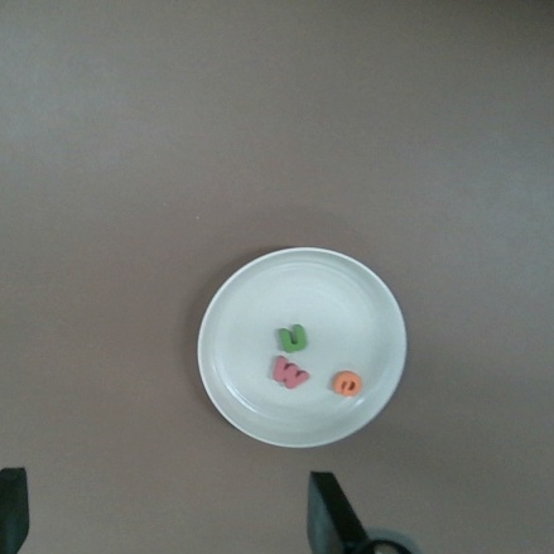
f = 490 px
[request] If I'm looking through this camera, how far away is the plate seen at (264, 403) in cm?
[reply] 49.7 cm
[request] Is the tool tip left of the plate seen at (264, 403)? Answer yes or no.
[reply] yes
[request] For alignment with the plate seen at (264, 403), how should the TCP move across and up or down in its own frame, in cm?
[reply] right: 7.4 cm and down: 7.9 cm
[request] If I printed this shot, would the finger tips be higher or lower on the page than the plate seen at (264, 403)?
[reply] lower
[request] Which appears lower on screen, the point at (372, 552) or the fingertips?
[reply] the point at (372, 552)
